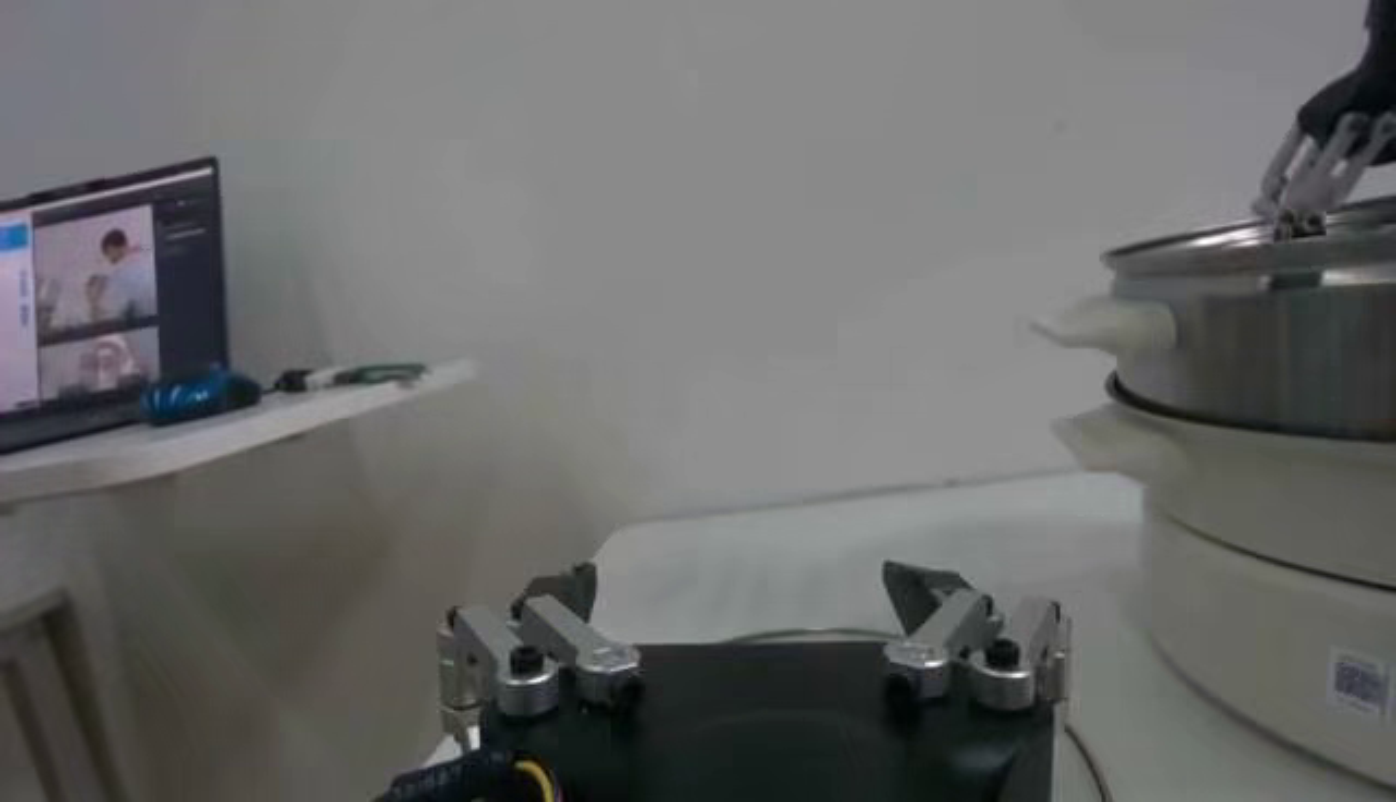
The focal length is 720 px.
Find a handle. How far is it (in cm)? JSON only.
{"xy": [1106, 323], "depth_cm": 32.9}
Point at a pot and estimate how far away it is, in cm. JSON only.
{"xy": [1244, 321], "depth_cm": 27.8}
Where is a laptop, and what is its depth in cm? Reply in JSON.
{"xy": [114, 310], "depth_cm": 74.0}
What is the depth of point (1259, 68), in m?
0.61
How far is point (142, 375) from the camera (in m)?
0.73
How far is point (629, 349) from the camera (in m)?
0.76
